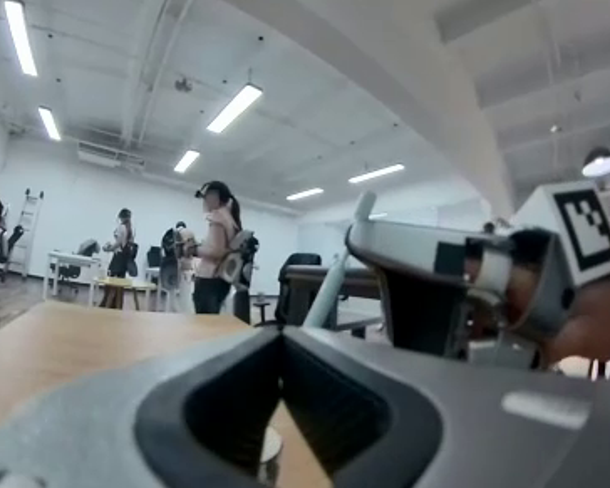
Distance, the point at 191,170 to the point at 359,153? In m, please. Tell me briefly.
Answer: ~3.40 metres
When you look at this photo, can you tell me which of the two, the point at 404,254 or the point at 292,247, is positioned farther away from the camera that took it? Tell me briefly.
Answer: The point at 292,247 is further away.
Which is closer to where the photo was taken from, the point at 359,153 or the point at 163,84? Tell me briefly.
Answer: The point at 163,84 is nearer the lens.
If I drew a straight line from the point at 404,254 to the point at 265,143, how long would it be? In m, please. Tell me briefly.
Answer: ~4.69 metres
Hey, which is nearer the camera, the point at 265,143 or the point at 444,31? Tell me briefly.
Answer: The closer one is the point at 444,31.
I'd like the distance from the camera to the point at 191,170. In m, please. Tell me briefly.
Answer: It's 4.60 metres away.
